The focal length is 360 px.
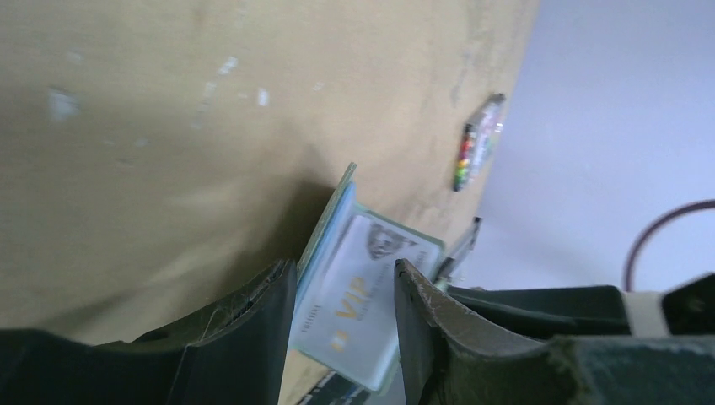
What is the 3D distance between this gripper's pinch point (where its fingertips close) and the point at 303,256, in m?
0.021

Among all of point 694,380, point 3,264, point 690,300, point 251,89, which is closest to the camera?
point 694,380

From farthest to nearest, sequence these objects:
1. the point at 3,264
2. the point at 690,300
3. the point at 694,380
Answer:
1. the point at 690,300
2. the point at 3,264
3. the point at 694,380

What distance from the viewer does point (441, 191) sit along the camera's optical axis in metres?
0.445

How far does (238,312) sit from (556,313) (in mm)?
184

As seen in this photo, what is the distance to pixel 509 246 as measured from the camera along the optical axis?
2.466 ft

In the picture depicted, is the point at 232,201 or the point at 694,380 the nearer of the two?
the point at 694,380

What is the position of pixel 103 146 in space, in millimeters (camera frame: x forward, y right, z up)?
(103, -75, 17)

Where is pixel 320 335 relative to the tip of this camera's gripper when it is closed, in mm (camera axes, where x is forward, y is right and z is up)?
(35, -14, -40)

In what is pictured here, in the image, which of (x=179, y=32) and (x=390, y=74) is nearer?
(x=179, y=32)

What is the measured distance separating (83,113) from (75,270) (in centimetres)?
4.7

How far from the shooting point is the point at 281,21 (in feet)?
0.474

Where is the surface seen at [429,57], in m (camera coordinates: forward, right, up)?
(0.284, 0.052, 0.117)

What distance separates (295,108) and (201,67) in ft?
0.173

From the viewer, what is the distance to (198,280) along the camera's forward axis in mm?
151

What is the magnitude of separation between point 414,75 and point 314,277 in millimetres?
176

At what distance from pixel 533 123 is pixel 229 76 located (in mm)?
669

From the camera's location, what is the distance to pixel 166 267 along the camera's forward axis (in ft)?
0.442

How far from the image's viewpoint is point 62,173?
0.096 metres

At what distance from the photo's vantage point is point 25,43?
82 millimetres

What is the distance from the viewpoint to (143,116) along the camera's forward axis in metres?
0.110

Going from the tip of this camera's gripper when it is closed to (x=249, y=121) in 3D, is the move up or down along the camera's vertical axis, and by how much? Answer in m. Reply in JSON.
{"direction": "up", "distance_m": 0.059}

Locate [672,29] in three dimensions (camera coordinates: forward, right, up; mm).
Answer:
(557, 480, 273)

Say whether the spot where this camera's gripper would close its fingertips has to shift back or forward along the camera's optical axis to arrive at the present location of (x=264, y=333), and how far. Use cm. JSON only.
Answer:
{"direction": "back", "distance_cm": 5.0}

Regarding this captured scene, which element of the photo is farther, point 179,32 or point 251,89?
point 251,89

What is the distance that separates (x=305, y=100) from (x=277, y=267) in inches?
3.33

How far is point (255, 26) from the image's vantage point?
134 millimetres
